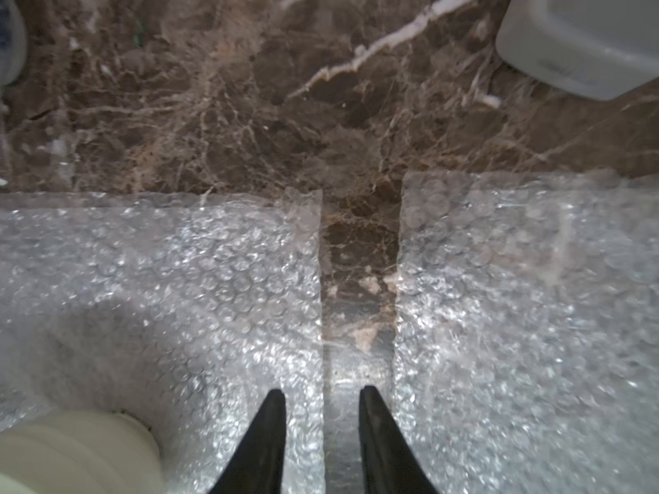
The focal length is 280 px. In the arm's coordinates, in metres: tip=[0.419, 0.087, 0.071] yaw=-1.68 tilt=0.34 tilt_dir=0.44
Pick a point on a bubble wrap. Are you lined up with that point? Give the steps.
Bubble wrap: at (558, 338)
Where the gripper would land: (342, 328)
Gap right in the picture ≈ 0.099 m
Gap up in the picture ≈ 0.005 m, after correcting for the viewing angle (in raw pixels, the point is below the landing spot)
Picture right, in the arm's axes = (cos(yaw), sin(yaw)) = (cos(-1.68), sin(-1.68)) = (-0.109, -0.994)
Picture up, in the arm's axes = (-sin(yaw), cos(yaw)) = (0.994, -0.109)
Move = gap right × picture right + gap up × picture up = 0.099 × (-0.109, -0.994) + 0.005 × (0.994, -0.109) = (-0.006, -0.099) m
Goal = tip + move = (0.419, 0.087) + (-0.006, -0.099) = (0.413, -0.012) m
Length of the move = √((-0.006)² + (-0.099)²) = 0.099 m
Lined up (within 0.02 m)? 0.099 ≥ 0.02, so no
